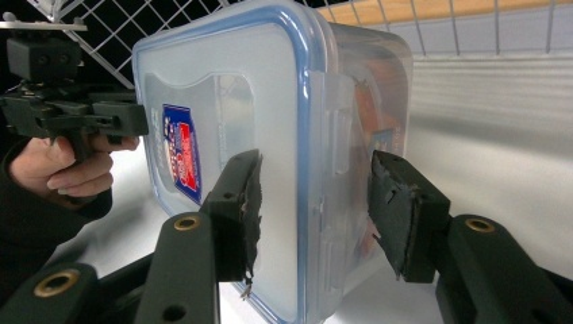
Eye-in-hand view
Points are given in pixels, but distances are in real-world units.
How far off is the spot at pixel [139, 80] from the spot at pixel [452, 255]? No need to be exact. Answer in a sentence.
Answer: I'd say 23 centimeters.
From this vantage point, how far off is the spot at pixel [452, 255]? No need to be exact. Answer in a sentence.
Answer: I'd say 7 centimeters.
the depth at the spot at pixel [73, 139]? No need to be exact. Tell me briefly.
Answer: Roughly 24 centimeters from the viewpoint.
Measure the straight-line distance from the spot at pixel [153, 68] to the spot at pixel [276, 60]. No need to be exact. Answer in a sentence.
Answer: That's roughly 14 centimeters.
